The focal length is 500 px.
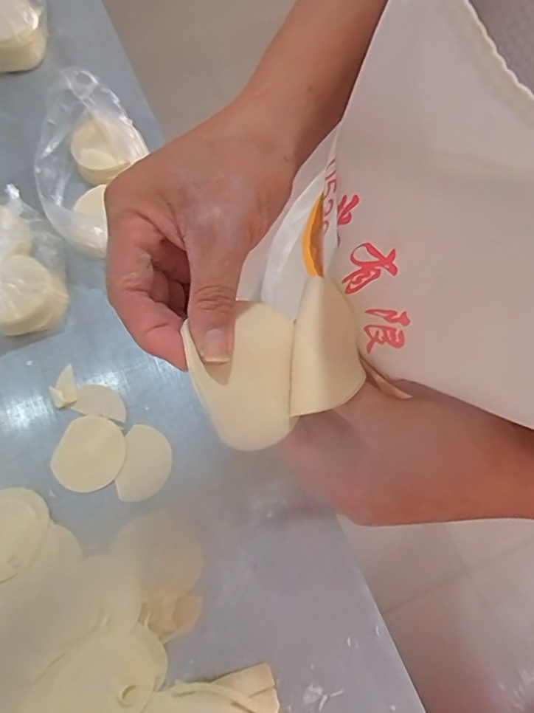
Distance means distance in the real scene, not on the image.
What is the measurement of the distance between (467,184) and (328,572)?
0.462m

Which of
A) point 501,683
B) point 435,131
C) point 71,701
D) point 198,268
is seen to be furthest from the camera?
point 501,683

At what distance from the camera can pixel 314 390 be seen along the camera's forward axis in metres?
0.279

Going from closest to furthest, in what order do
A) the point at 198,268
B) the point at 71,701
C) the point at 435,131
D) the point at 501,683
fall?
the point at 435,131 → the point at 198,268 → the point at 71,701 → the point at 501,683

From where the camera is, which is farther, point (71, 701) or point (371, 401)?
point (71, 701)

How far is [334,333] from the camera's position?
11.55 inches

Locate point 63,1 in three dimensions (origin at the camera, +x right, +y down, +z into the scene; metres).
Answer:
(-0.322, -0.561, 0.789)

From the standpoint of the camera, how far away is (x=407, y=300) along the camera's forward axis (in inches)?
10.32

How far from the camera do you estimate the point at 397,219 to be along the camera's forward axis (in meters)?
0.253

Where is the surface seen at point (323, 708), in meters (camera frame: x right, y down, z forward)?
(0.058, 0.363, 0.513)

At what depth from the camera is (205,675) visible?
515mm

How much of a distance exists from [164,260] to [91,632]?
42.8 centimetres

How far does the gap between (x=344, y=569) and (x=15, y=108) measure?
0.784 meters

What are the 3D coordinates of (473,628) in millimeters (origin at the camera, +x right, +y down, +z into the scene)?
(544, 718, 1317)

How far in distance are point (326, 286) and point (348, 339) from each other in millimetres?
35

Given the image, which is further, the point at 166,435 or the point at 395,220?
the point at 166,435

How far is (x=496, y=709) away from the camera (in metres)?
1.270

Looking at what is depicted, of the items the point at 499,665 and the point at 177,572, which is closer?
the point at 177,572

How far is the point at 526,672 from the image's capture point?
50.81 inches

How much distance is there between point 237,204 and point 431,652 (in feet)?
4.635

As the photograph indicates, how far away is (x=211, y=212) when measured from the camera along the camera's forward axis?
24.2cm

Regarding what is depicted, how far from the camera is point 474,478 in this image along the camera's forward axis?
0.252 meters

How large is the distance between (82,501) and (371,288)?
0.434 metres
